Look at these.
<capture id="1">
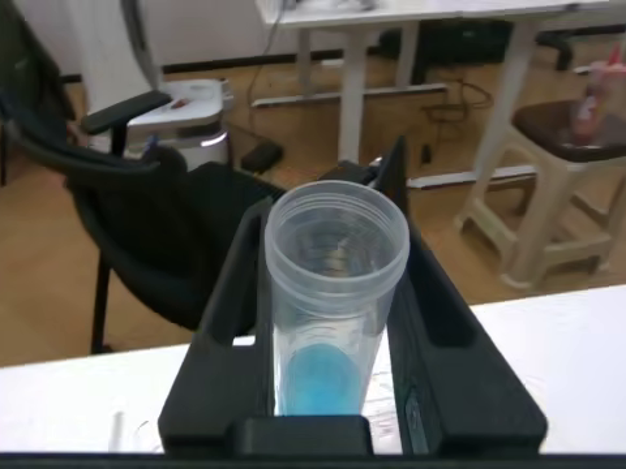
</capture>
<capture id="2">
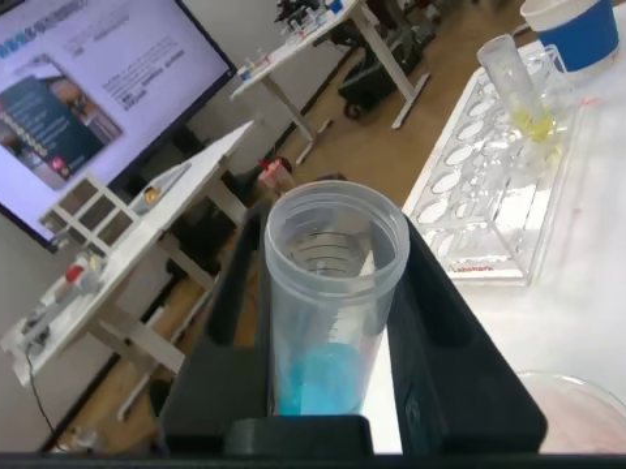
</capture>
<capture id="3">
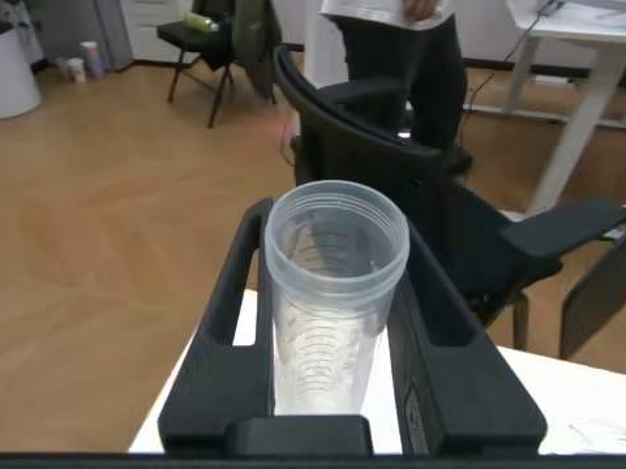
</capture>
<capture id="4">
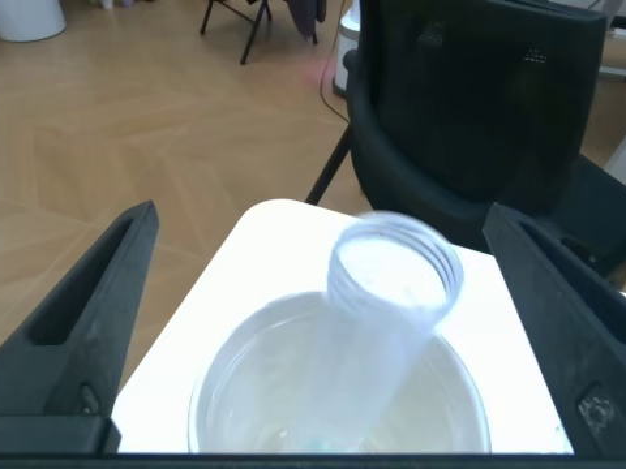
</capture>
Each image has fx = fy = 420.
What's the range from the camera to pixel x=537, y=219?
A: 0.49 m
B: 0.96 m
A
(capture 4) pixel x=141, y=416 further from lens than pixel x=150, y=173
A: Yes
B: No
B
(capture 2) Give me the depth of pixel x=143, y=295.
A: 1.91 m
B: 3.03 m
B
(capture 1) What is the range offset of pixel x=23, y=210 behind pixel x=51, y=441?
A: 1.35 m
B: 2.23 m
A
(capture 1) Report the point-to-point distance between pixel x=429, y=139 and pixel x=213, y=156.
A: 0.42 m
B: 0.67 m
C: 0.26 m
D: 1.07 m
D
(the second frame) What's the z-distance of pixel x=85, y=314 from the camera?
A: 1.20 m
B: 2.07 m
A
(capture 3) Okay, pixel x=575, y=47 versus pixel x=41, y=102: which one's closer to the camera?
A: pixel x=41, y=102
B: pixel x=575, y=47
A
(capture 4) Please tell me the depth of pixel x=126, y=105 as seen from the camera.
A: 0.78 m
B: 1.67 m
B
